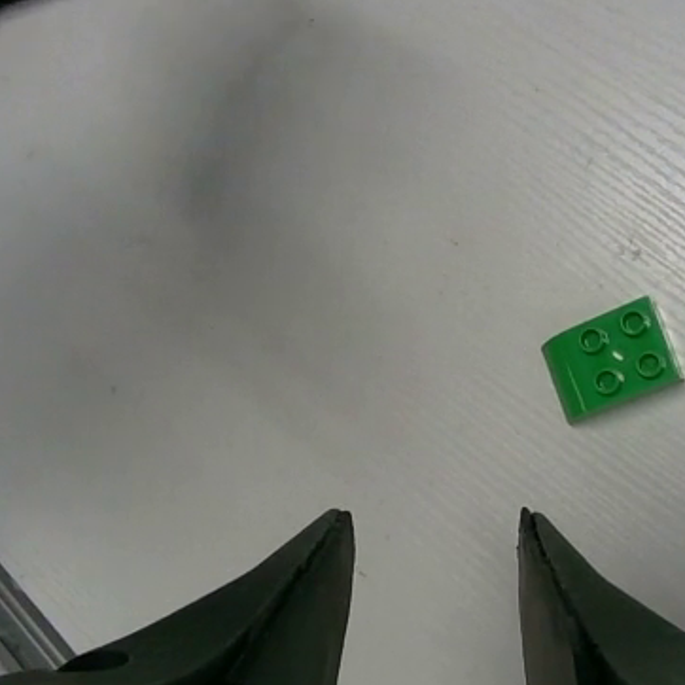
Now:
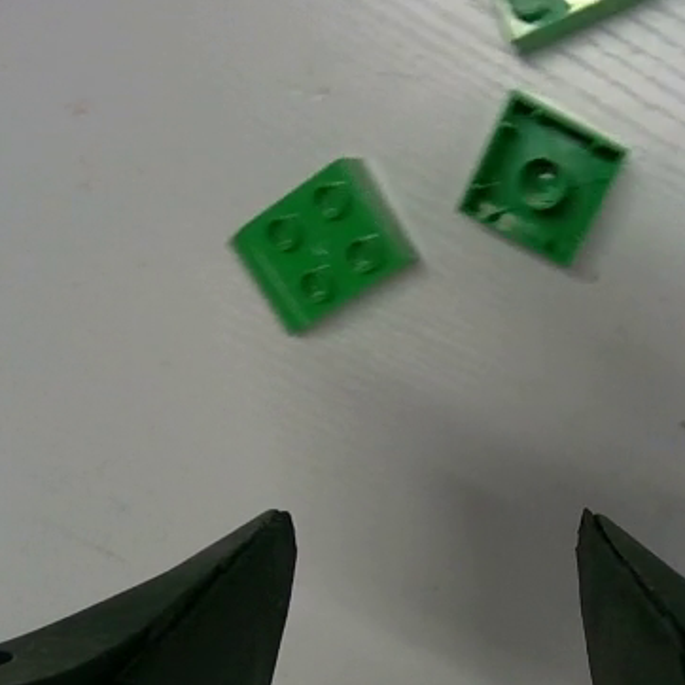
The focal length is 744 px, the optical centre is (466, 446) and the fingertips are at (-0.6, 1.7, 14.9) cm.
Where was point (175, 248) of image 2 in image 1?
[496, 345]
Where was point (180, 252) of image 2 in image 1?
[499, 348]
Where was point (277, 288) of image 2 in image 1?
[572, 383]
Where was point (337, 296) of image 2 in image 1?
[621, 392]
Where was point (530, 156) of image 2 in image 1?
out of view
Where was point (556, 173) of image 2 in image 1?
out of view
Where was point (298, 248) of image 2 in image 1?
[600, 353]
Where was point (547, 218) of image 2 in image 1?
out of view
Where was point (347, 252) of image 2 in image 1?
[638, 361]
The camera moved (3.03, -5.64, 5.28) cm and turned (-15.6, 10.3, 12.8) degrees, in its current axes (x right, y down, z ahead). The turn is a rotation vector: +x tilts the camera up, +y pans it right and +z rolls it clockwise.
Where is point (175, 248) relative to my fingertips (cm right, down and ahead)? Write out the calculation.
In image 1: (496, 345)
Lens distortion: small
Corrected for the turn = (496, 345) rotated by (15.6, -10.3, -12.8) degrees = (309, 135)
Disparity in x = 309 − 175 = 134 px
Pixels from centre = 309 − 466 = -157 px
Depth = (focal length × move right − pixels from centre × move ahead) / disparity = (744 × 3.03 − (-157) × 5.28) / 134 = (2254.32 − (-828.96)) / 134 = 3083.28 / 134 = 23.0 cm
Right of the camera = (x − centre x) × depth / focal length = (175 − 466) × 23.0 / 744 = -9.0 cm
Down from the camera = (y − centre y) × depth / focal length = (248 − 446) × 23.0 / 744 = -6.1 cm
Offset = (right, down, depth) − fingertips = (-9.0, -6.1, 23.0) − (-0.6, 1.7, 14.9) = (-8.4, -7.8, 8.1) cm
Between the fingers? no
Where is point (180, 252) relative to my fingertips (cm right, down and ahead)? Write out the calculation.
In image 1: (499, 348)
Lens distortion: small
Corrected for the turn = (499, 348) rotated by (15.6, -10.3, -12.8) degrees = (313, 138)
Disparity in x = 313 − 180 = 133 px
Pixels from centre = 313 − 466 = -153 px
Depth = (focal length × move right − pixels from centre × move ahead) / disparity = (744 × 3.03 − (-153) × 5.28) / 133 = (2254.32 − (-807.84)) / 133 = 3062.16 / 133 = 23.0 cm
Right of the camera = (x − centre x) × depth / focal length = (180 − 466) × 23.0 / 744 = -8.8 cm
Down from the camera = (y − centre y) × depth / focal length = (252 − 446) × 23.0 / 744 = -6.0 cm
Offset = (right, down, depth) − fingertips = (-8.8, -6.0, 23.0) − (-0.6, 1.7, 14.9) = (-8.2, -7.7, 8.1) cm
Between the fingers? no
